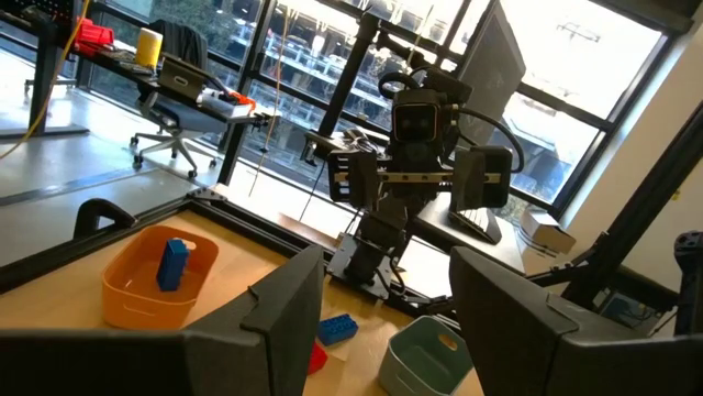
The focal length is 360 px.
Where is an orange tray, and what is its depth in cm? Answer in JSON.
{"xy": [140, 308], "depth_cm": 38.9}
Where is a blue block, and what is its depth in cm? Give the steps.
Location: (174, 259)
Endpoints: (165, 290), (180, 240)
Apparent size = sqrt((180 - 165)^2 + (290 - 240)^2) = 52 px
Real size ≈ 7.0 cm
Distance = focal length * real size / apparent size = 360 * 7.0 / 52 = 48.5 cm
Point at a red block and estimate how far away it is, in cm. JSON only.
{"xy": [321, 358], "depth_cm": 47.2}
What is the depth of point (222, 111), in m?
1.903
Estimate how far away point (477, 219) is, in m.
1.214
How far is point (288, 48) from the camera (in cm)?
341.2
